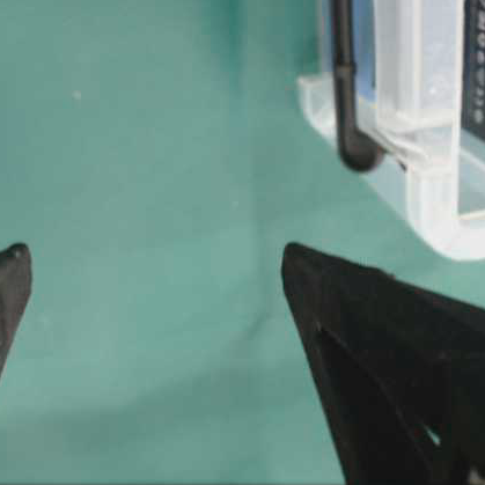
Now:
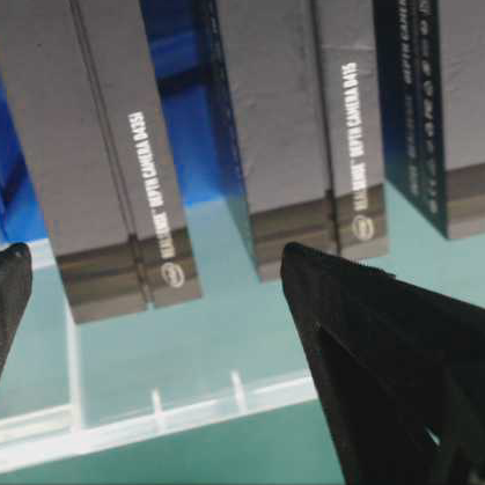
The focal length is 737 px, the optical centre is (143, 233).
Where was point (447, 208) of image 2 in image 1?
out of view
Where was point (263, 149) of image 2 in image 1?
out of view
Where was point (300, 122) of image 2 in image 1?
out of view
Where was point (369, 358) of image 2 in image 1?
on the gripper
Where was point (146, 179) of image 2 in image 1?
out of view
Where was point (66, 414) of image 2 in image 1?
out of view
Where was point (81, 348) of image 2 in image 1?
out of view
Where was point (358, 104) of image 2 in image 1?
out of view
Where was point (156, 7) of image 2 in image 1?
out of view
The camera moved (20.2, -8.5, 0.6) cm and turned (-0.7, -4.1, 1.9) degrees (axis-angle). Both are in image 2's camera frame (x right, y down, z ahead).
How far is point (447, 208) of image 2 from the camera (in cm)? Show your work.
In image 1: out of view, so can't triangulate
Depth ≈ 29.6 cm
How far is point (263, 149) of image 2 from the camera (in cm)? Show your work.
In image 1: out of view, so can't triangulate
Depth ≈ 27.9 cm
